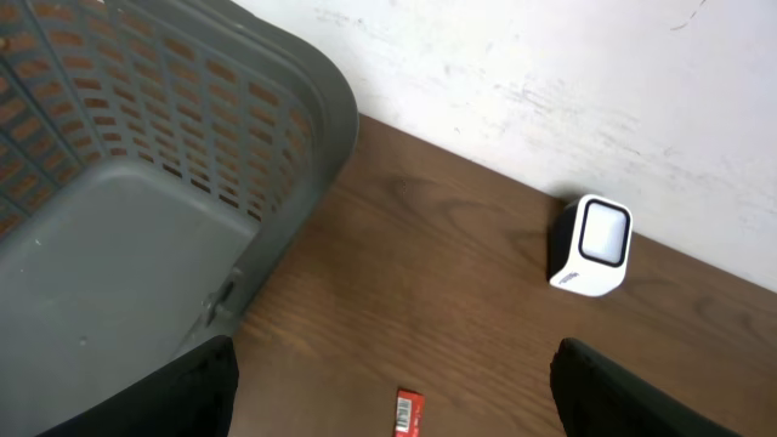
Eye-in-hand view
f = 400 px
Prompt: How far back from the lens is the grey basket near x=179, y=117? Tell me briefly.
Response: The grey basket sits about 37.8 cm away.

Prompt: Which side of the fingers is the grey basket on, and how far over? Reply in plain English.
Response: 20.5 cm to the left to line up with the grey basket.

